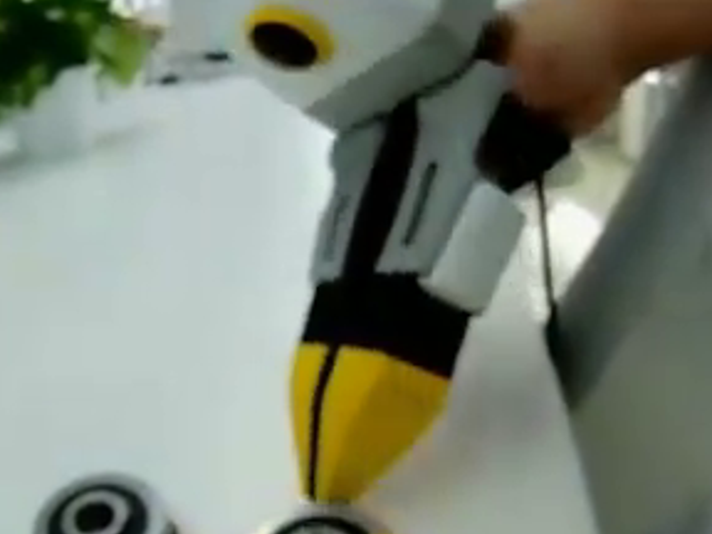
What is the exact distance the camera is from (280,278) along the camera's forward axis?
0.989 feet

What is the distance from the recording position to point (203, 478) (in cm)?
16.2

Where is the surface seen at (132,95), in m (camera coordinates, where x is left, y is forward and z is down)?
(0.670, 1.446, -0.536)

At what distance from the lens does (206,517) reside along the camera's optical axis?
14.7cm

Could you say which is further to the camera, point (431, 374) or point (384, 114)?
point (384, 114)

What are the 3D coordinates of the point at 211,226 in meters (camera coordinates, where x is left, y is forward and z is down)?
(0.108, 0.383, -0.031)

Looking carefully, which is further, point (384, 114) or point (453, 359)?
point (384, 114)

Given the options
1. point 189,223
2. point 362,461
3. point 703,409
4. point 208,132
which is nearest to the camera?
point 362,461

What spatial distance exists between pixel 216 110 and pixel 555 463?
37.91 inches

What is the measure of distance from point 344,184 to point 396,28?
0.210 feet

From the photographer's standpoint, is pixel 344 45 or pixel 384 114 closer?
pixel 344 45

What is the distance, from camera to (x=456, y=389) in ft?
0.690

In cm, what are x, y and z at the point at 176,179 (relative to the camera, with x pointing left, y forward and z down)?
(18.0, 50.8, -9.1)

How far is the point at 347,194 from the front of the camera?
18.1cm

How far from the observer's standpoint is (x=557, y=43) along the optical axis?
0.172 meters

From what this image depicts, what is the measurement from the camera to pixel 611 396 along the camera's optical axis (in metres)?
0.217

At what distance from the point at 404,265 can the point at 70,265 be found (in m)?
0.278

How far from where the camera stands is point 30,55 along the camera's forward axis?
22.76 inches

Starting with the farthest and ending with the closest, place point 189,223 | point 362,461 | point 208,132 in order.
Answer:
point 208,132
point 189,223
point 362,461

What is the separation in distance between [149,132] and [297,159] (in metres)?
0.363

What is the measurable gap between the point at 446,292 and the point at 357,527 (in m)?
0.065

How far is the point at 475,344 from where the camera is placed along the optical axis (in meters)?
0.239

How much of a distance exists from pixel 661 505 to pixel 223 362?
19.4 cm
